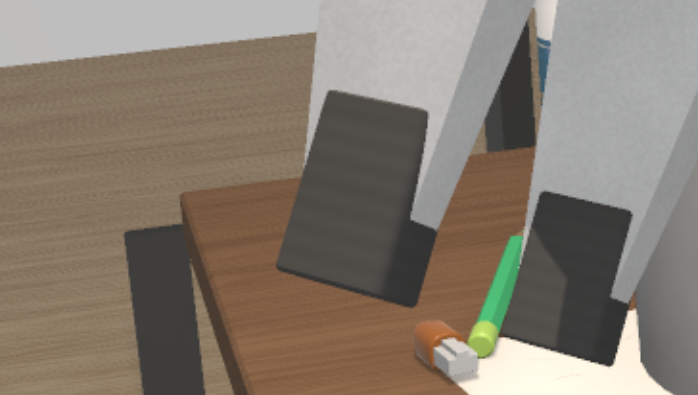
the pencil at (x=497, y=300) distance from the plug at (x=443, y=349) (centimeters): 6
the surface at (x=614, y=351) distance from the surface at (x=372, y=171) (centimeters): 7
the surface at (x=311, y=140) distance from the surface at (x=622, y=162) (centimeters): 7
